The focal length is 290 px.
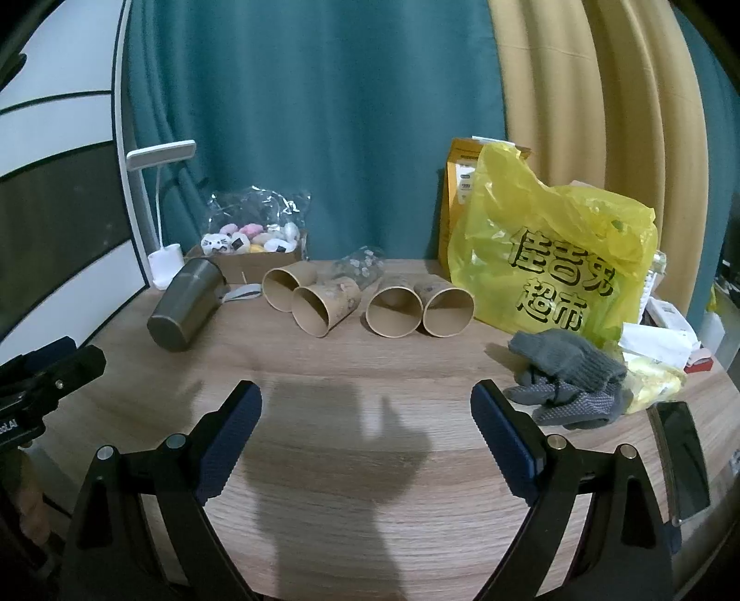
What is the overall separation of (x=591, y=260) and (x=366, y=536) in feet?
1.27

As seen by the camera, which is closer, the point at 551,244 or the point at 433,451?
the point at 433,451

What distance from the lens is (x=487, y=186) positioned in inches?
13.55

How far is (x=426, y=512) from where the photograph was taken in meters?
0.18

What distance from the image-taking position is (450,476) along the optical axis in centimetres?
20.2

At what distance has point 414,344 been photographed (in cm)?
36.1

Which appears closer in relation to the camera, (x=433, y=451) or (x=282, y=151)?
(x=433, y=451)

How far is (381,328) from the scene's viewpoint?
0.38 meters

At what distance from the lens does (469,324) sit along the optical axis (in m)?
0.39

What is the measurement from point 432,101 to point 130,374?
67.6 centimetres

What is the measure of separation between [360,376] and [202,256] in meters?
0.43

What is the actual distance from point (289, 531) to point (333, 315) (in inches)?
10.00

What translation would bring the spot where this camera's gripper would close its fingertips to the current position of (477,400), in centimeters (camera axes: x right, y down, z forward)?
(4.4, 0.3, -2.6)

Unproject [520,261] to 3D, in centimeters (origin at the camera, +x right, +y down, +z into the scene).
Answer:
(21.3, -5.7, 35.3)

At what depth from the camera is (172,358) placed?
1.111 feet

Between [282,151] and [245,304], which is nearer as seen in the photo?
[245,304]

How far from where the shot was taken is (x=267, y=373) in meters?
0.32

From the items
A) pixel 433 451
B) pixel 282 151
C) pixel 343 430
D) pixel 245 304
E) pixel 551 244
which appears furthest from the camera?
pixel 282 151

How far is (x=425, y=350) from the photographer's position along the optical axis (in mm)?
350

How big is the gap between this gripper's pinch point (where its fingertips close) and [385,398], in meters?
0.17

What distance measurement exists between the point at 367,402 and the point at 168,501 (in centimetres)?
25.0

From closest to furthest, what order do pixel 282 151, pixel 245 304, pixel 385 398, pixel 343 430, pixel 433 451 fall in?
1. pixel 433 451
2. pixel 343 430
3. pixel 385 398
4. pixel 245 304
5. pixel 282 151

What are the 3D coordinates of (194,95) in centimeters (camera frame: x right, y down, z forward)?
(-37.2, -44.8, 40.5)

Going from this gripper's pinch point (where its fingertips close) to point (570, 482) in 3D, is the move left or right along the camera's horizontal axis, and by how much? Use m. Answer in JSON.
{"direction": "right", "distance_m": 0.052}

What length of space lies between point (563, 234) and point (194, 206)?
0.69 metres

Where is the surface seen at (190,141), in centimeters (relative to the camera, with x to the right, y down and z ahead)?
(-34.9, -32.0, 41.6)

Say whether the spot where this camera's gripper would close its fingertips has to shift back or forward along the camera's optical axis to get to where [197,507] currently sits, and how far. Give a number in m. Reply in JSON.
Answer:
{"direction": "back", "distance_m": 0.084}
